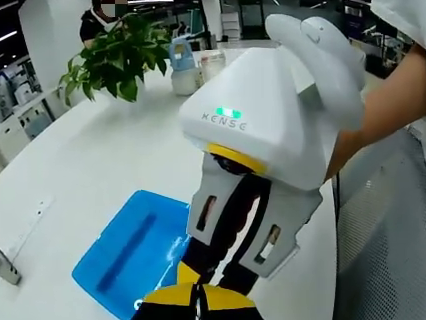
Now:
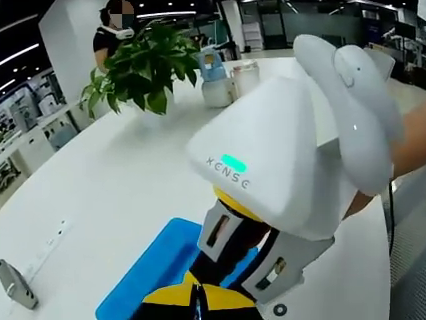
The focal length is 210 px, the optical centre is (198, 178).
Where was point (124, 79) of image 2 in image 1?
[99, 68]
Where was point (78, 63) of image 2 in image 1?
[54, 51]
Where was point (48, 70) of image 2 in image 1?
[24, 58]
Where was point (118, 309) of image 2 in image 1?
[93, 268]
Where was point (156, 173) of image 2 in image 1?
[126, 155]
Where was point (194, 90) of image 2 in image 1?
[164, 79]
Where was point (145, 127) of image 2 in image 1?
[117, 113]
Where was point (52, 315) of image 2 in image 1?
[35, 289]
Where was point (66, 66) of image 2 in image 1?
[43, 54]
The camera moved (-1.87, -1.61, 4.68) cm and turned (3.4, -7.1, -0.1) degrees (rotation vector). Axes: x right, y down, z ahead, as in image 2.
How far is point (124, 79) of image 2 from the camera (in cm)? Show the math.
Match in image 1: (99, 68)
Lens distortion: too large to triangulate
Estimated depth ~ 50.7 cm
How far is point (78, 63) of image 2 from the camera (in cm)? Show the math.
Match in image 1: (54, 51)
Lens distortion: too large to triangulate
Estimated depth ~ 216.7 cm
